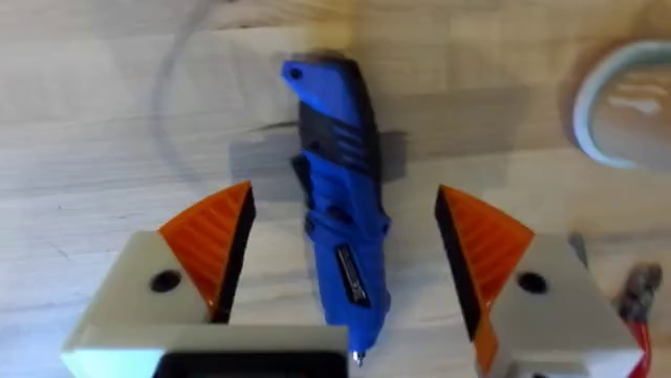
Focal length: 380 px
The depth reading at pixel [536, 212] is thirty centimetres.
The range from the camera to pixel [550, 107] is twenty-seven centimetres.
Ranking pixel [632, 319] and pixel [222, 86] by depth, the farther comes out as pixel [632, 319].
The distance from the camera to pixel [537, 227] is thirty centimetres.
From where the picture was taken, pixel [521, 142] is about twenty-seven centimetres away.
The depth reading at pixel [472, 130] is twenty-seven centimetres.
